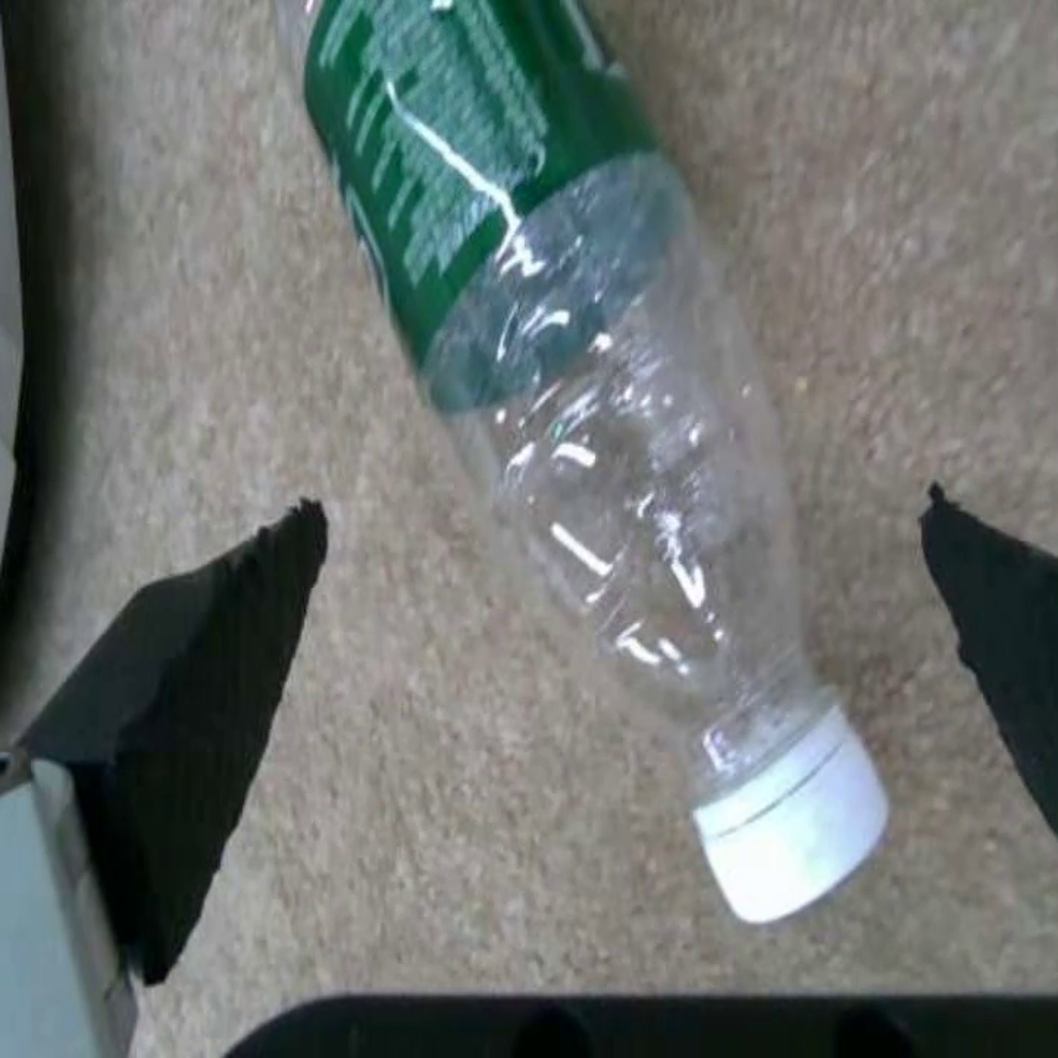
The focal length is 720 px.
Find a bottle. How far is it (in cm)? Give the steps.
Location: (562, 368)
Opposite edges: (481, 480), (756, 364)
Size in pixels = √((756 − 481)² + (480 − 364)²) = 298 px
Real size ≈ 5.2 cm
Depth = focal length × real size / size in pixels = 720 × 5.2 / 298 = 12.6 cm
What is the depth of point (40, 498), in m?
0.317
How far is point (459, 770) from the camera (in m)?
0.206
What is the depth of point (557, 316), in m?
0.124
